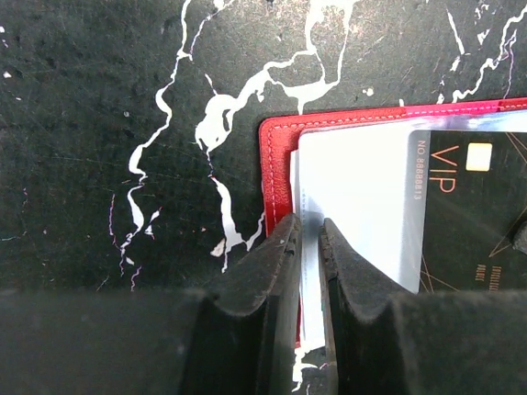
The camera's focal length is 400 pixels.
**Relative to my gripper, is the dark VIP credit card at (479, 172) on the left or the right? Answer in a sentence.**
To grasp the dark VIP credit card at (479, 172), the jaws have to slide right.

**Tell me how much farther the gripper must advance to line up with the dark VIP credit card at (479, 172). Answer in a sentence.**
For the fingertips to be even with the dark VIP credit card at (479, 172), the arm must advance 1.9 cm.

